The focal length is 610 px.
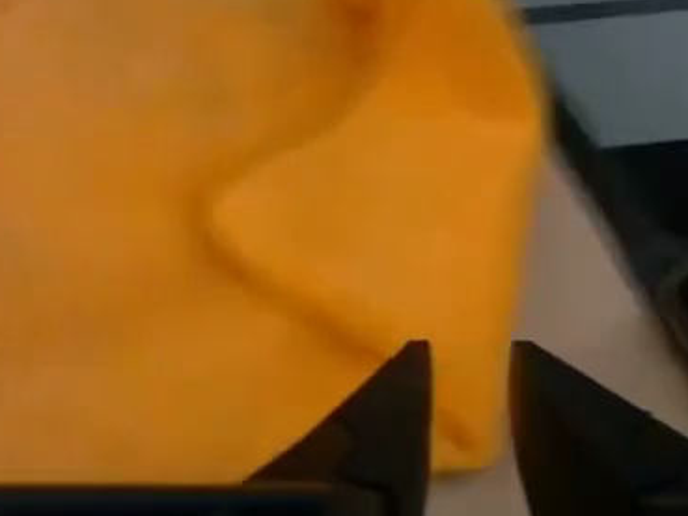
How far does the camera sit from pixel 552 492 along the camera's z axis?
0.079 metres

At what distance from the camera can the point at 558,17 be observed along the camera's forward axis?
152.9 centimetres

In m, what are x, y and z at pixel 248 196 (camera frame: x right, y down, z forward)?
(-0.025, -0.017, 0.170)

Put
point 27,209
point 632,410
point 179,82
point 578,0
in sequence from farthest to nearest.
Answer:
point 578,0
point 179,82
point 27,209
point 632,410

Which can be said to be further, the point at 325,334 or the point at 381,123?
the point at 381,123

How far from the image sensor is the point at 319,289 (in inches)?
6.15

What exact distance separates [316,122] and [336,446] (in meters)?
0.144

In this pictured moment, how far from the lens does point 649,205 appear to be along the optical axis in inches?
7.82

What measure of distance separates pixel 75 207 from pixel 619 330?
0.157 meters

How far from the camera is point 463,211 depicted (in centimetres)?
17.2

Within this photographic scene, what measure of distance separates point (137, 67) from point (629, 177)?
169 mm

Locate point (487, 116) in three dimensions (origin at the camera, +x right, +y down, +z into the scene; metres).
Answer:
(0.046, -0.045, 0.188)

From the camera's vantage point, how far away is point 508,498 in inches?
5.62

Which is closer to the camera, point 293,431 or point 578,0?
point 293,431

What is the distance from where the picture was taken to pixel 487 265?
164mm

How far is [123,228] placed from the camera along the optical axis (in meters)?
0.170

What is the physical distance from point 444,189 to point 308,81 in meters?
0.064

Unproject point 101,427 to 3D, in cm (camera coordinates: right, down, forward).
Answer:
(-5.4, 3.9, 14.4)

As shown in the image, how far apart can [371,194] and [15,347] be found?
0.096 meters

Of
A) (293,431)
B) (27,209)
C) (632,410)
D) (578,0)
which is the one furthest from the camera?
(578,0)

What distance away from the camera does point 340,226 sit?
16.7cm

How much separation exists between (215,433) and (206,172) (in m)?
0.077

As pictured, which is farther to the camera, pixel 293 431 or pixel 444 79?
pixel 444 79
